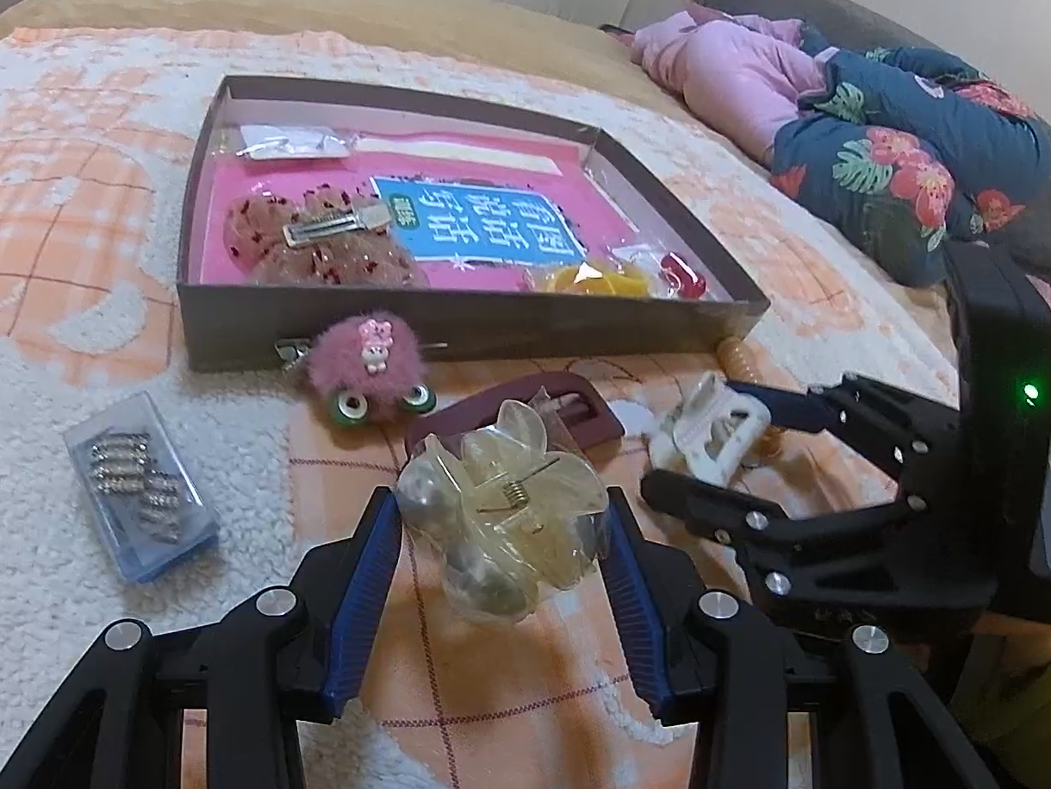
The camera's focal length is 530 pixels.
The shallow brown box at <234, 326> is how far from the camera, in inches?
About 6.4 in.

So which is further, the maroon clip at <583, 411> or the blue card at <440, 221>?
the blue card

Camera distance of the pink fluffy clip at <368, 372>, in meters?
Depth: 0.163 m.

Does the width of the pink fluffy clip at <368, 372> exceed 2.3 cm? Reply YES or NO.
YES.

